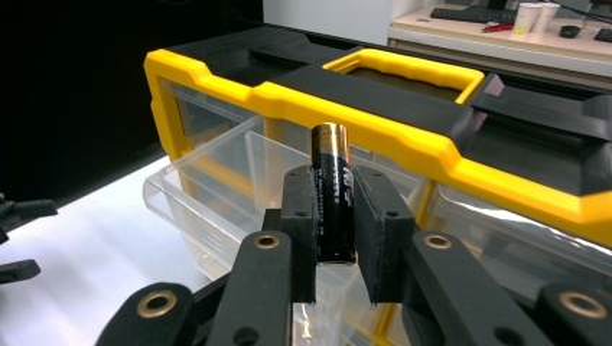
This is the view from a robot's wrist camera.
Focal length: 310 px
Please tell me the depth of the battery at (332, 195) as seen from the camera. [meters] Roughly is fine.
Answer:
0.10
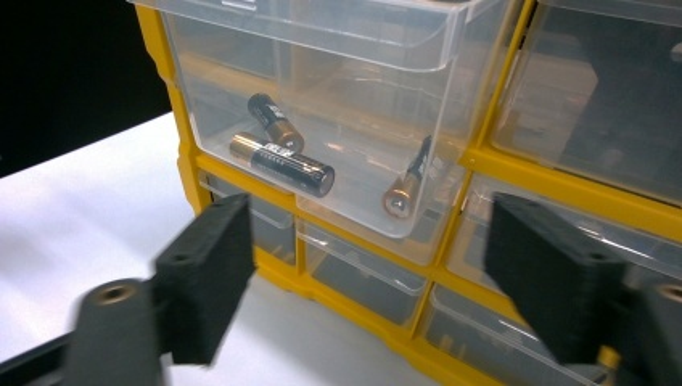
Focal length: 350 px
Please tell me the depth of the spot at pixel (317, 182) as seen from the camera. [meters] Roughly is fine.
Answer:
0.14
